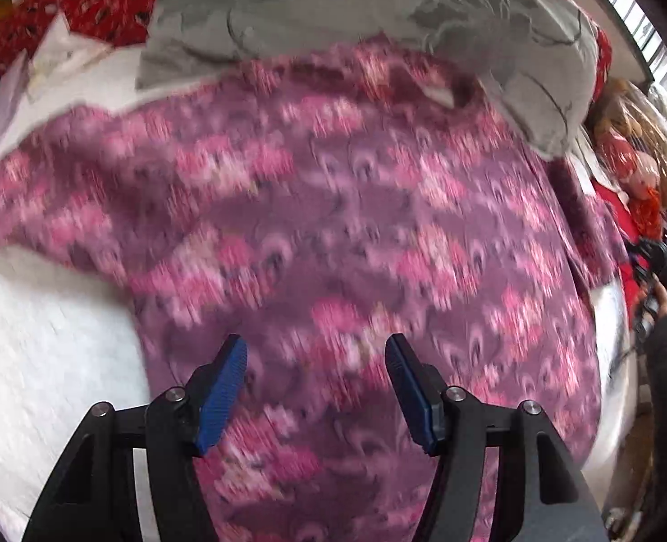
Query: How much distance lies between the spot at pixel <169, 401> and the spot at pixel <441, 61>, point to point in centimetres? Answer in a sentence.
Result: Going straight from the spot at pixel <169, 401> to the spot at pixel <441, 61> covers 35.2 cm.
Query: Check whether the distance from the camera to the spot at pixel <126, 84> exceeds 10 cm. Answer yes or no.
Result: Yes.
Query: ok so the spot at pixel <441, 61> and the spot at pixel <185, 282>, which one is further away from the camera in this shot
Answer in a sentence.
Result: Looking at the spot at pixel <441, 61> and the spot at pixel <185, 282>, the one further back is the spot at pixel <441, 61>.
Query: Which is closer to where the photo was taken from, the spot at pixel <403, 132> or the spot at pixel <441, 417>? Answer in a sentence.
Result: Out of the spot at pixel <403, 132> and the spot at pixel <441, 417>, closest to the camera is the spot at pixel <441, 417>.
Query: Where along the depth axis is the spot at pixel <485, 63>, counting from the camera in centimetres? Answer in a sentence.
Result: The range from the camera to the spot at pixel <485, 63> is 22.2 cm.
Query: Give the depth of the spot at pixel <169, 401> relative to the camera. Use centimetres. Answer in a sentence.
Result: The camera sees the spot at pixel <169, 401> at a depth of 6.5 cm.
